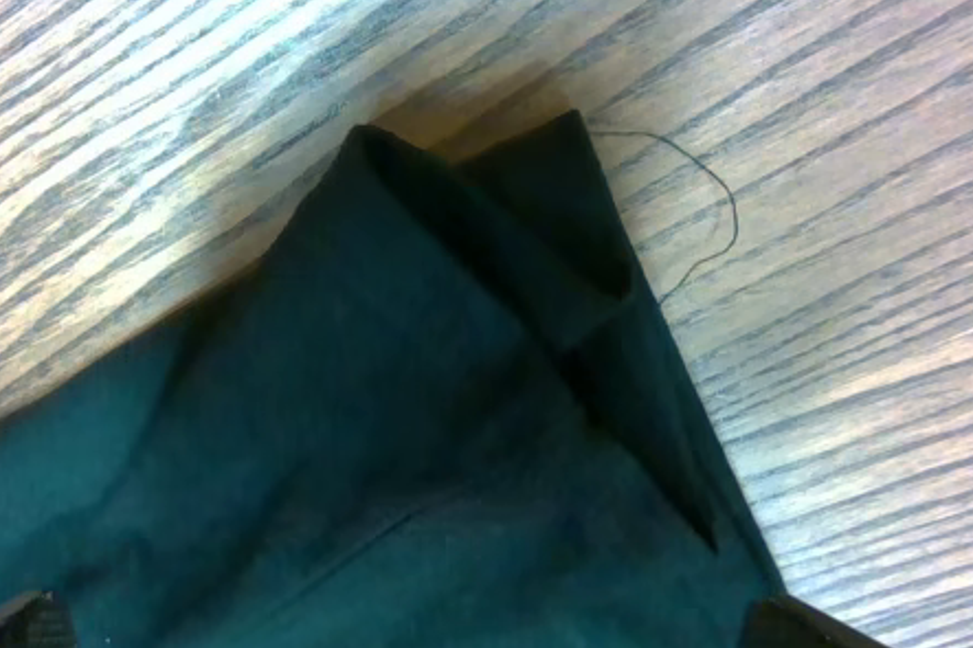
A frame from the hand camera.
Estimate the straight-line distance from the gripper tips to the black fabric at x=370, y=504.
Estimated at 77 mm.
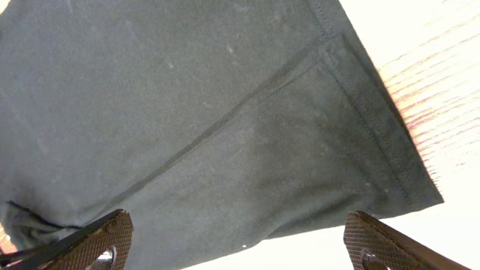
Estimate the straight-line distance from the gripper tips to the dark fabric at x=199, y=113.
Estimated at 143 mm.
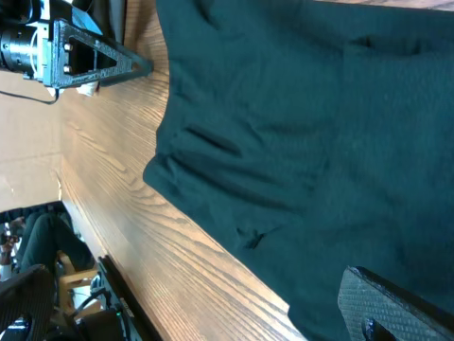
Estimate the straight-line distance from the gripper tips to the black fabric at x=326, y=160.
Estimated at 143 mm.
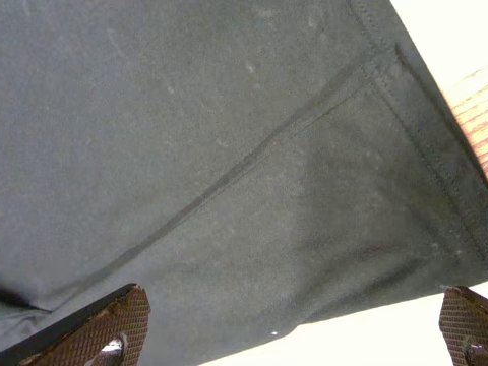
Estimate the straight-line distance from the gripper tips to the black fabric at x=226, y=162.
Estimated at 140 mm.
